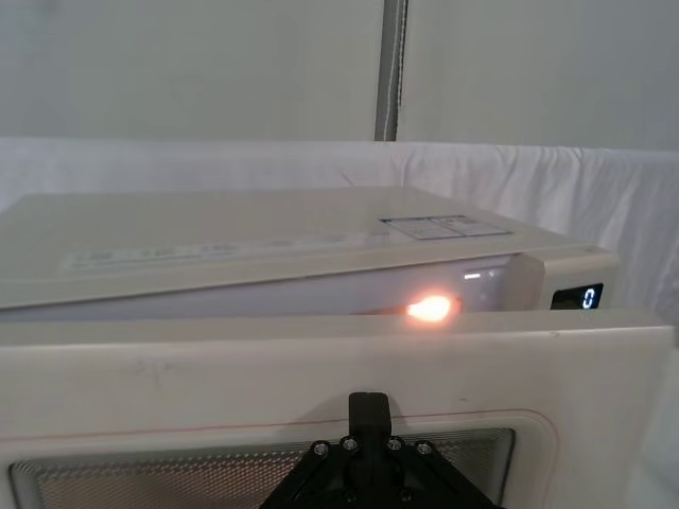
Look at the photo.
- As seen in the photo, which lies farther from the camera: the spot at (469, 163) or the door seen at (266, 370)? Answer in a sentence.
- Between the spot at (469, 163) and the door seen at (266, 370), the one lying at greater depth is the spot at (469, 163).
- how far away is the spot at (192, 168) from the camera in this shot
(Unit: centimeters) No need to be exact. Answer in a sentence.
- From the lens, the spot at (192, 168) is about 49 cm away.
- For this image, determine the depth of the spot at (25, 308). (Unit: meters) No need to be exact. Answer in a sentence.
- The distance from the camera to the spot at (25, 308) is 0.18 m.
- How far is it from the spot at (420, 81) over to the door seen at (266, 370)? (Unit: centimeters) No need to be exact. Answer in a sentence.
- A straight line from the spot at (420, 81) to the door seen at (266, 370) would be 76 cm long.
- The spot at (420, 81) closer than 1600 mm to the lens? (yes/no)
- Yes
